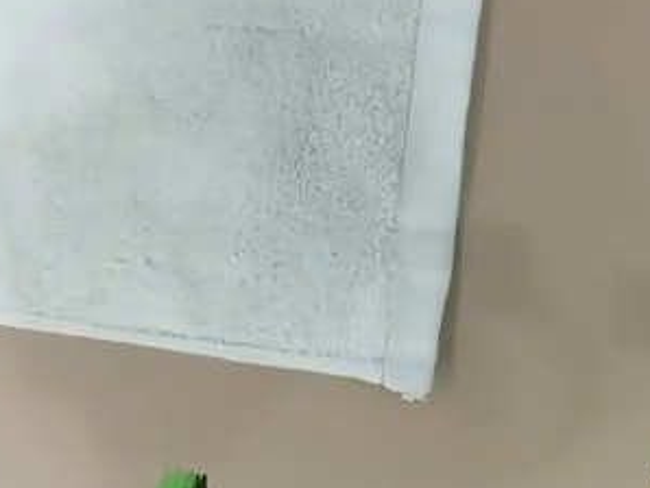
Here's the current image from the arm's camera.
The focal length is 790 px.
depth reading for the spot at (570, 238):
9 inches.
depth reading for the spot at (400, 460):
11 inches.
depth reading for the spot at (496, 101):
9 inches.
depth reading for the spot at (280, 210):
10 inches.
